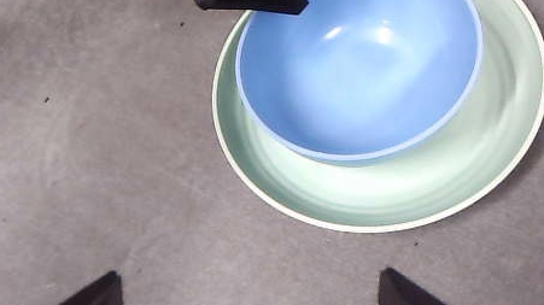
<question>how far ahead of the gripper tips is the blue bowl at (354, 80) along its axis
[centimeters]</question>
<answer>25.2 centimetres</answer>
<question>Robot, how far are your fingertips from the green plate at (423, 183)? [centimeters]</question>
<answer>22.4 centimetres</answer>
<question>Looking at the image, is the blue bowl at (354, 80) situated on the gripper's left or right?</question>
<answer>Right</answer>
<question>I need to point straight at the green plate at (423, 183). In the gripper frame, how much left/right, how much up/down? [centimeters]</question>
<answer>Right 10.3 centimetres and down 5.9 centimetres</answer>
